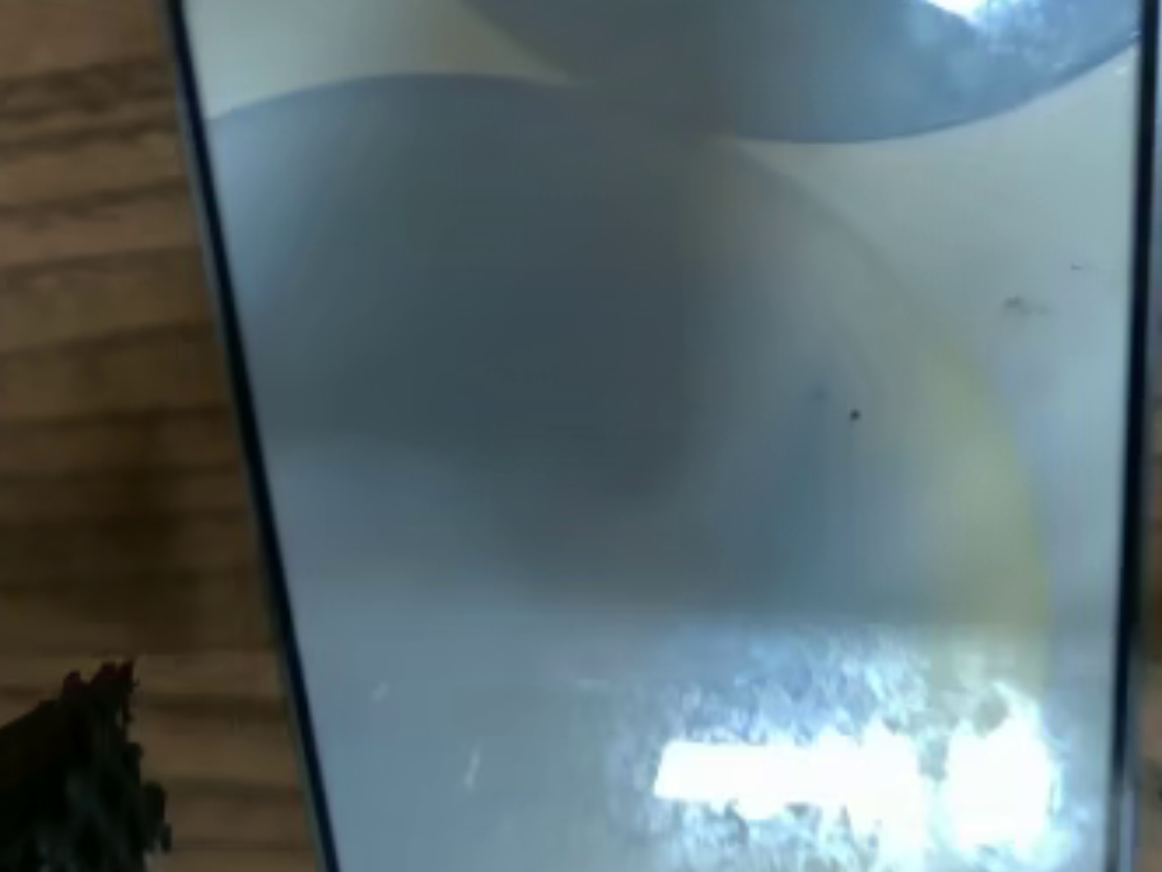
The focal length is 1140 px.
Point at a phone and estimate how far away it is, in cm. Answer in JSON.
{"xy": [684, 113], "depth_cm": 8.7}
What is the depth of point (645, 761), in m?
0.103
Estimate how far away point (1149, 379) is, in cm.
10.1
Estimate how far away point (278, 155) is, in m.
0.089
